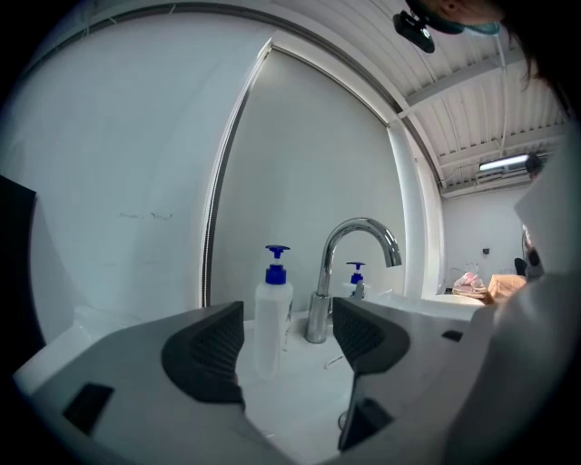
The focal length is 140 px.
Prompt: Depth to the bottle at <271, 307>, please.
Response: 15.3cm.

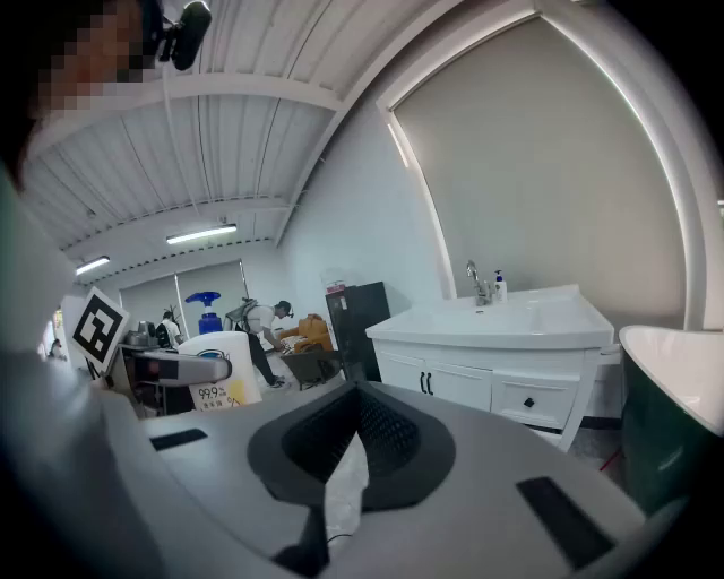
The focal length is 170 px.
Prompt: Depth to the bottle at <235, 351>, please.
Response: 16.6cm.

